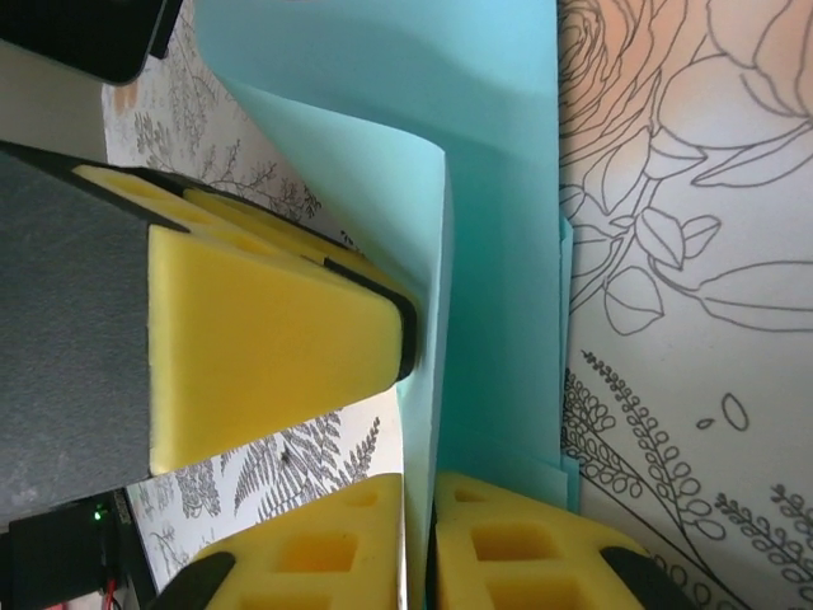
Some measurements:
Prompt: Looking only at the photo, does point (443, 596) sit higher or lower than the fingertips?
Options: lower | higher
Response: lower

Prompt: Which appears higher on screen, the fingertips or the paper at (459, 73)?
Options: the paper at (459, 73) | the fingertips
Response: the paper at (459, 73)

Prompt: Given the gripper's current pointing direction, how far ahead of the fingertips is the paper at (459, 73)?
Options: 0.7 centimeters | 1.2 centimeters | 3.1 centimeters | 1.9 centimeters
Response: 3.1 centimeters

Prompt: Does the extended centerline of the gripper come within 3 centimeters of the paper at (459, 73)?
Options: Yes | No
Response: No

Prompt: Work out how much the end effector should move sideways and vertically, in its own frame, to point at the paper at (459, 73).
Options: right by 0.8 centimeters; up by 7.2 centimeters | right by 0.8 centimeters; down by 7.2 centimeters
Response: right by 0.8 centimeters; up by 7.2 centimeters

